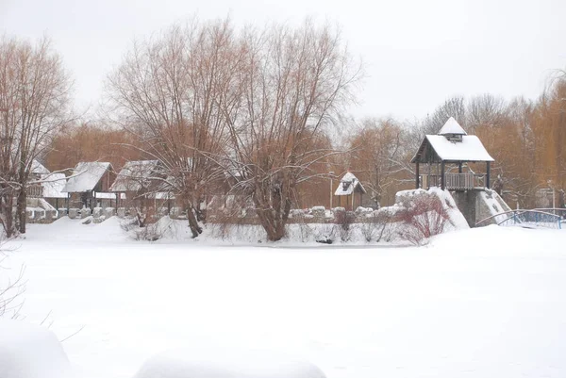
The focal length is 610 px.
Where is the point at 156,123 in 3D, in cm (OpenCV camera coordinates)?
(-773, -403, 3712)

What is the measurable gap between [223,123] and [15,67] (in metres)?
13.8

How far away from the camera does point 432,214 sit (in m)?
32.5

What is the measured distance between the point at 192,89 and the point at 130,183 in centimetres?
715

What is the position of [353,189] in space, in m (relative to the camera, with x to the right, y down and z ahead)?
(6.39, 0.00, 55.41)

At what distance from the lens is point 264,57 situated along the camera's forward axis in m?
35.7

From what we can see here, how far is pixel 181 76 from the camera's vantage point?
3634 cm

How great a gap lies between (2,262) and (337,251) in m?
14.9

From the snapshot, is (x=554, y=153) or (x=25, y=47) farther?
(x=25, y=47)

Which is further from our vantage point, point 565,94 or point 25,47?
point 25,47

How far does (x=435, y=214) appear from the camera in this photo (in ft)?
107

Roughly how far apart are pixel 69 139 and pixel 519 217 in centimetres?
3114

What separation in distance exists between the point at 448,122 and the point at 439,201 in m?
9.01

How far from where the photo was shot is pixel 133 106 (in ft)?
121

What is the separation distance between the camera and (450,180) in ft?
131

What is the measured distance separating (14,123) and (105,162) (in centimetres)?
1225

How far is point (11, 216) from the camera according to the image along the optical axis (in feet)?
130

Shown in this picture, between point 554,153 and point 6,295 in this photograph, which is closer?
point 6,295

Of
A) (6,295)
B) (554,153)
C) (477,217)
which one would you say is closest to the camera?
(6,295)

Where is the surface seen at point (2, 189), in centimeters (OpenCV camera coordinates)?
(-1753, 0, 3803)

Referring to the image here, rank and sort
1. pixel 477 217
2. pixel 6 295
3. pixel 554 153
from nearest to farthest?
pixel 6 295 < pixel 554 153 < pixel 477 217

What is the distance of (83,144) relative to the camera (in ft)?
166

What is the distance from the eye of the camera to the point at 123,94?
36.7 m
